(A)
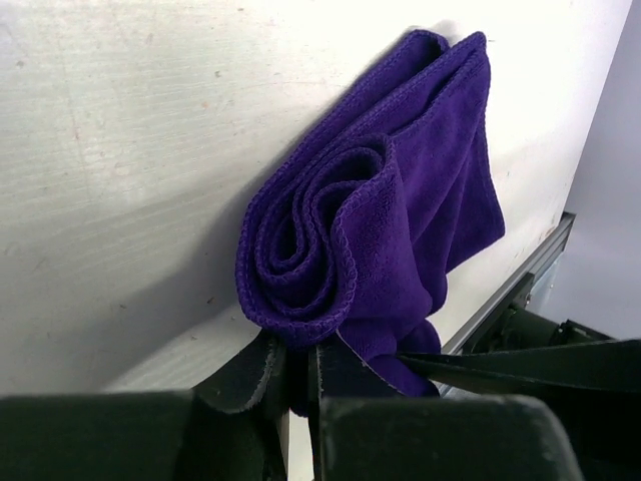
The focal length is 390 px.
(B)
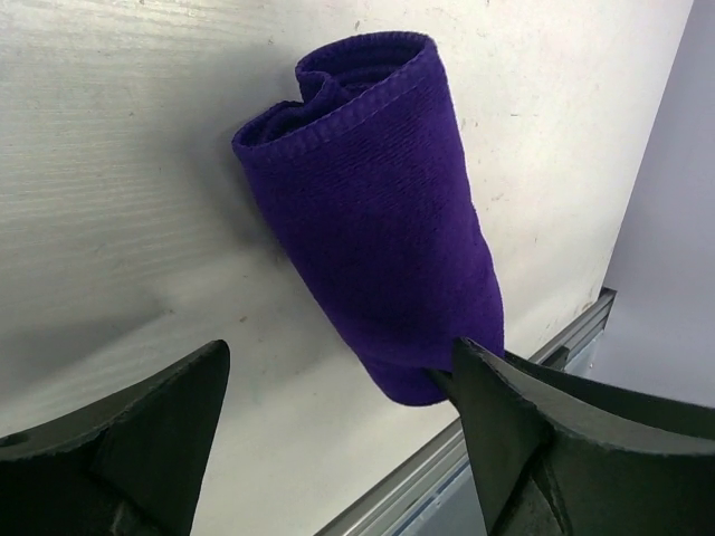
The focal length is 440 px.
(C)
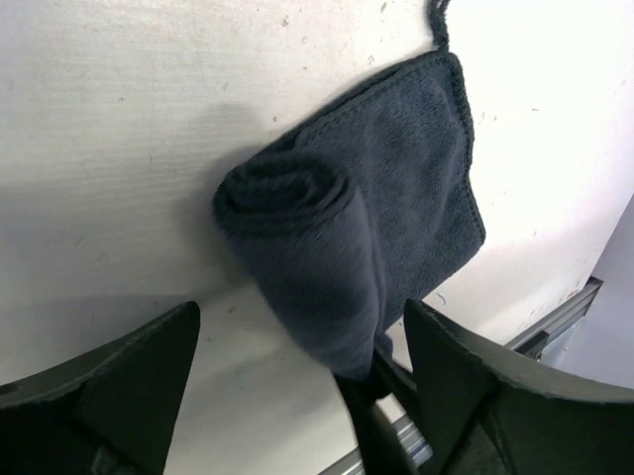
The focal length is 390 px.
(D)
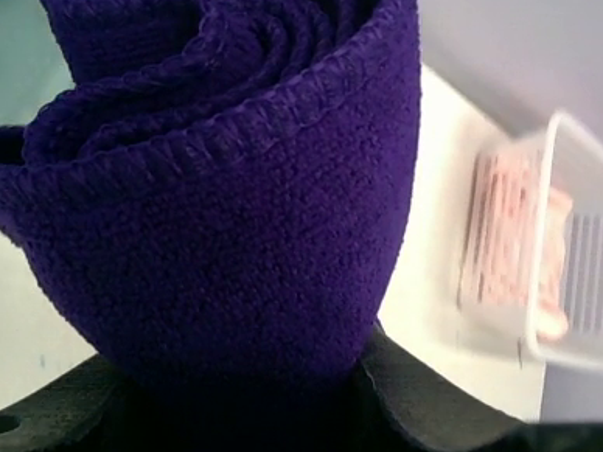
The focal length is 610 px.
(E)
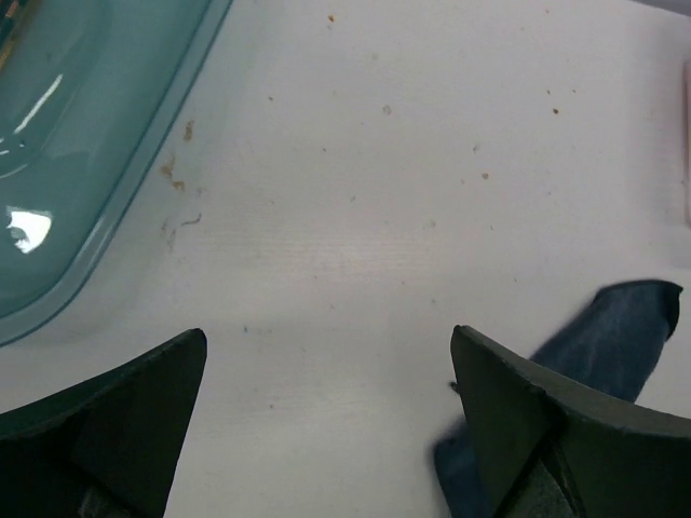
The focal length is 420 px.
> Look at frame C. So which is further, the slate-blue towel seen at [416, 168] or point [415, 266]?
point [415, 266]
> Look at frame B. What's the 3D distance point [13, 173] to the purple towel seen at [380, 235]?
10.4 cm
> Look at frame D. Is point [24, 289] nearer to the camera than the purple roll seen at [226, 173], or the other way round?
the purple roll seen at [226, 173]
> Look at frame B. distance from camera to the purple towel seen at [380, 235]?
13.8 cm
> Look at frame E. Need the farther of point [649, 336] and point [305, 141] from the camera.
point [649, 336]
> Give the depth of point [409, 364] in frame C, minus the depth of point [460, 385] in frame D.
-40.9 cm
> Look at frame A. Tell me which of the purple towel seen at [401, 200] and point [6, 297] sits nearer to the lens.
point [6, 297]
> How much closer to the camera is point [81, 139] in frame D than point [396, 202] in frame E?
27.8 cm
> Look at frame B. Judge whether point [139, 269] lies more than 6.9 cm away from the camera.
yes
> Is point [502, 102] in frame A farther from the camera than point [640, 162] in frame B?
no
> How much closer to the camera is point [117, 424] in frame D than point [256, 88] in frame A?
5.4 cm
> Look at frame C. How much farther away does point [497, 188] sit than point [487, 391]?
19.0 cm
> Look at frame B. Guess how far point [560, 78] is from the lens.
33.1 cm
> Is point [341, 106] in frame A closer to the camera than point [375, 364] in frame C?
yes
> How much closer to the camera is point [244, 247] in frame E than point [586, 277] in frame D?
56.5 cm
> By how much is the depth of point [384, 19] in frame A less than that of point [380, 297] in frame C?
3.9 cm
